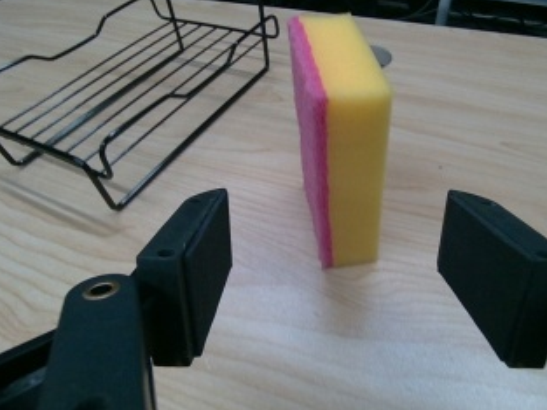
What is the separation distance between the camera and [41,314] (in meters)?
0.216

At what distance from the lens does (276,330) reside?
0.190 meters

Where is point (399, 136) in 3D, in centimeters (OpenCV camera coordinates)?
(9.3, -5.0, 27.4)

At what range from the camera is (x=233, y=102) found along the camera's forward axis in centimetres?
32.8

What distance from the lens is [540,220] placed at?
210 mm

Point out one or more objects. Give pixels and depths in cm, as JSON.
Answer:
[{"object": "rack", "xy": [123, 91], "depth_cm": 36.4}, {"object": "sponge", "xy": [343, 140], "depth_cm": 14.3}]

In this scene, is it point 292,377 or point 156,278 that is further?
point 292,377

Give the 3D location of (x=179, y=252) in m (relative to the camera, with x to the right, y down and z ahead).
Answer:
(-0.017, 0.009, 0.071)

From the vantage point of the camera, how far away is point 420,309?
186mm

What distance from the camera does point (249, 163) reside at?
0.902ft

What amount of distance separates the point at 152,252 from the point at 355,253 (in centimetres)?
14.5

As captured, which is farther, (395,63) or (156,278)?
(395,63)

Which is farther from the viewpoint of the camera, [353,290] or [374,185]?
[353,290]

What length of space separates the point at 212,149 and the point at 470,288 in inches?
9.29

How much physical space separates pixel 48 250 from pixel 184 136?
0.123 metres

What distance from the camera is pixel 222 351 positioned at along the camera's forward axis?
187 mm

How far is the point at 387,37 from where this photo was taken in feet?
1.232

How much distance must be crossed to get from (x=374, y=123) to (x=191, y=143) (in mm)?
190
